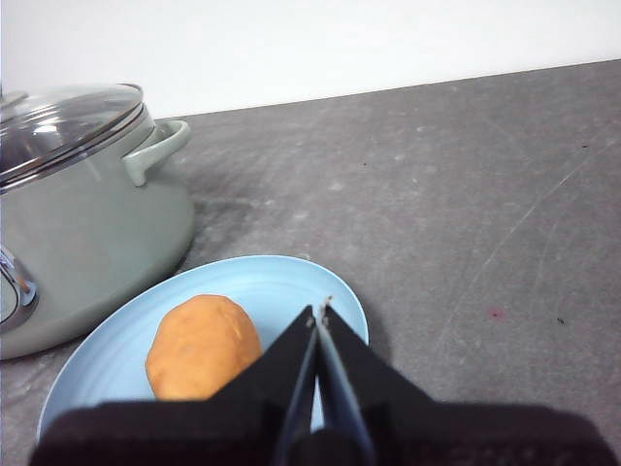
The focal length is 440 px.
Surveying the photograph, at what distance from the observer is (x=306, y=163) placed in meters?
0.550

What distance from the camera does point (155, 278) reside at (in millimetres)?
359

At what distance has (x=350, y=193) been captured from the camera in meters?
0.458

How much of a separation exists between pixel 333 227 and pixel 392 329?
0.143 m

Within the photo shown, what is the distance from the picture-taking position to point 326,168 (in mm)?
523

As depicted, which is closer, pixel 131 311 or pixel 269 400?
pixel 269 400

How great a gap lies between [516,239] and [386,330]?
13.2 cm

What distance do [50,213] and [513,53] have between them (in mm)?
643

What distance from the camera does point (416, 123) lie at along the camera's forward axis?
578mm

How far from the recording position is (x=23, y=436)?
0.278 m

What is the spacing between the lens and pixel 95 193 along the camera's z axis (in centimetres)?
30.7

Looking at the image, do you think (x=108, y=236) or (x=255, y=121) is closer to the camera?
(x=108, y=236)

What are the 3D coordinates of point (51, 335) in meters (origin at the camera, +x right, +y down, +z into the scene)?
(-0.191, 0.074, 0.315)

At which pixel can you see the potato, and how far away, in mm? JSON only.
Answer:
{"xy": [203, 347], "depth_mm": 229}

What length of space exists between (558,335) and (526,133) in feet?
0.965

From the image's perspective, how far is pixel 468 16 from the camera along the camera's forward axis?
639mm

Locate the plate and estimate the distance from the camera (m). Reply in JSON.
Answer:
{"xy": [272, 282], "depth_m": 0.344}

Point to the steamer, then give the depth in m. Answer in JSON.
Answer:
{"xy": [77, 215], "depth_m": 0.300}

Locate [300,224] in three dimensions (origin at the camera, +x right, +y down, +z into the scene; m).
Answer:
(-0.018, -0.007, 0.429)

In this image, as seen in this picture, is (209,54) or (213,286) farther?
(209,54)
